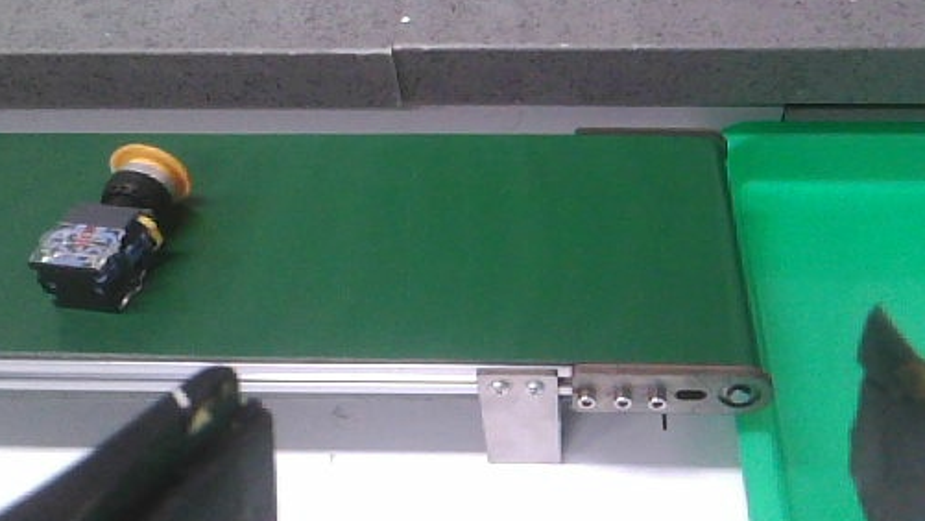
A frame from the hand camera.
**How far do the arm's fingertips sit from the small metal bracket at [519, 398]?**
The small metal bracket at [519, 398] is 27.1 centimeters away.

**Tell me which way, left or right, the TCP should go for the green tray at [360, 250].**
Left, no doubt.

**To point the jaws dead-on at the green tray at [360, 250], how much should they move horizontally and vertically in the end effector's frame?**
The alignment correction needed for the green tray at [360, 250] in gripper coordinates is 8.7 centimeters left and 11.1 centimeters down.

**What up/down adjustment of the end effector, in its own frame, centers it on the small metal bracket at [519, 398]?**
The up/down move of the end effector in its own frame that lines it up with the small metal bracket at [519, 398] is 15.0 centimeters down.

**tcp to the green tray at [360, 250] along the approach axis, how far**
28.5 centimeters from the fingertips.

